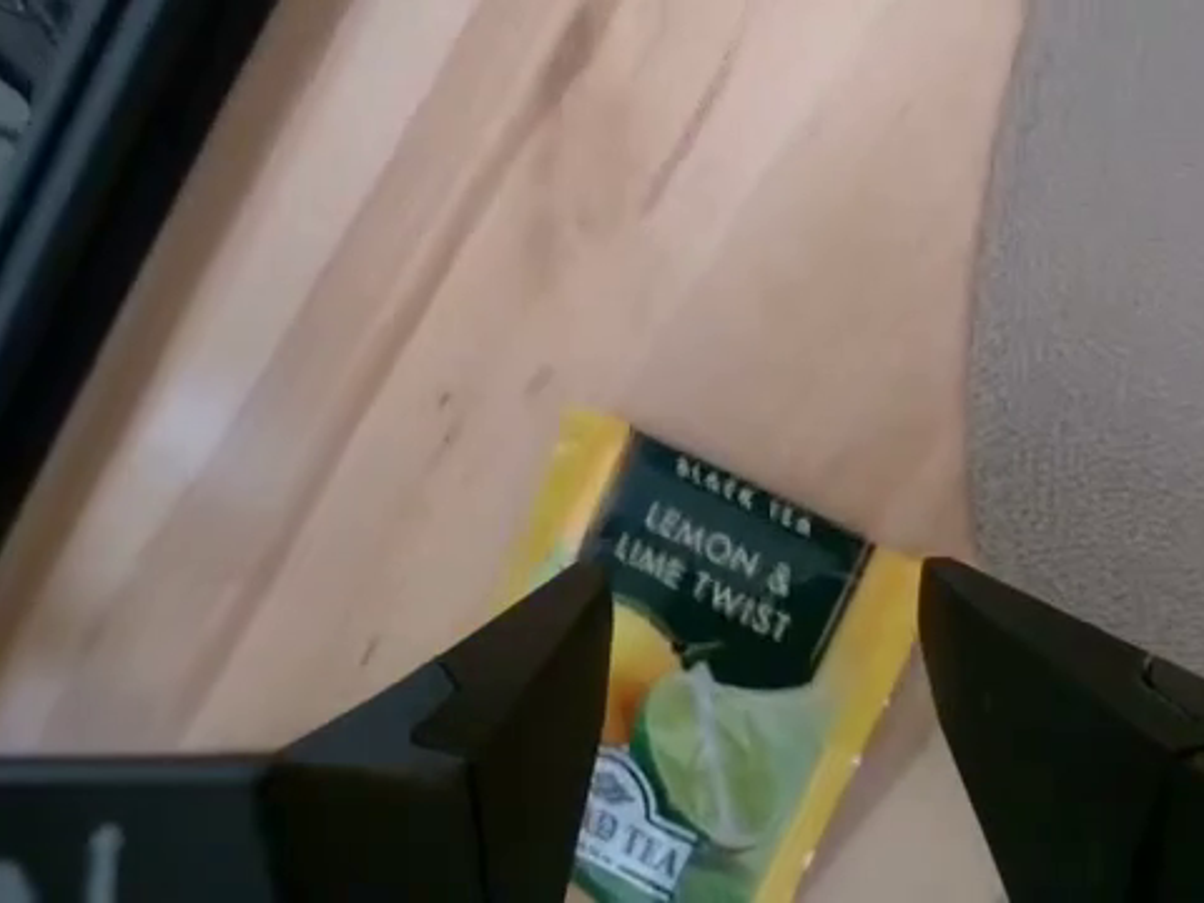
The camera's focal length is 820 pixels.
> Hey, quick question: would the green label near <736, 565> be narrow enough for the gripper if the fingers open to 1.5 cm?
no
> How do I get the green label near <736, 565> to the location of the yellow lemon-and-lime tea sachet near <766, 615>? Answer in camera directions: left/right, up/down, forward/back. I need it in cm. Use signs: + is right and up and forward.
[0.4, -0.7, -0.1]
